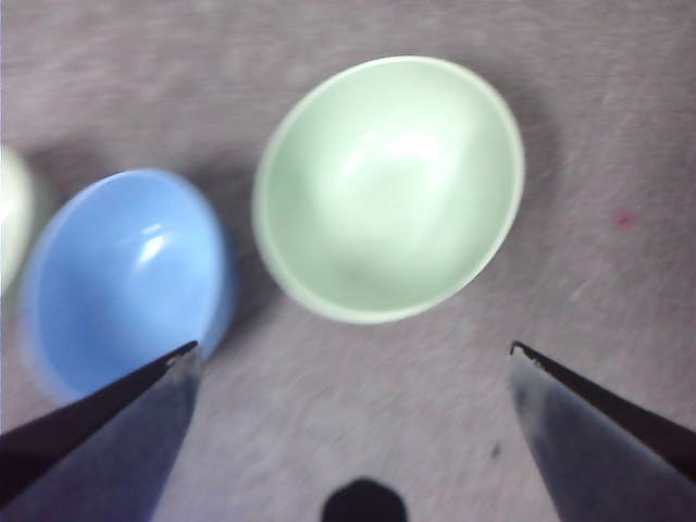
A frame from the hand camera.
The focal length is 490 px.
- If the hand keeps moving straight where it points, how far until the fingertips are level with the blue bowl located at (123, 277) (m)? Reply in plain English.
- Depth-wise, along the approach, the blue bowl located at (123, 277) lies in front of the fingers by 0.196 m.
- Sideways move to line up with the blue bowl located at (123, 277), please. Report lengths in m. Reply in plain English.
- In the left-right direction, the blue bowl located at (123, 277) is displaced from the claw by 0.159 m to the left.
